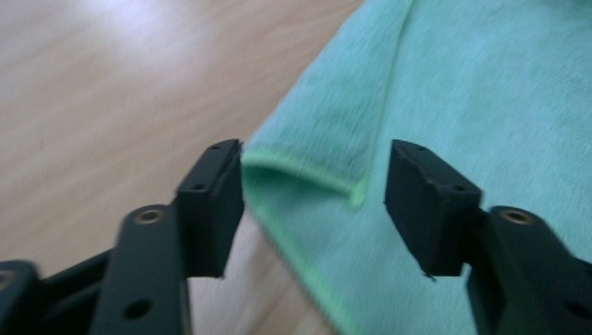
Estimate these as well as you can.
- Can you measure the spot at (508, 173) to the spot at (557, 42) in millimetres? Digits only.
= 105
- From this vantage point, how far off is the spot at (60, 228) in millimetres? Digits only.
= 140
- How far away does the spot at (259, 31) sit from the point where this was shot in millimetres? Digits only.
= 196
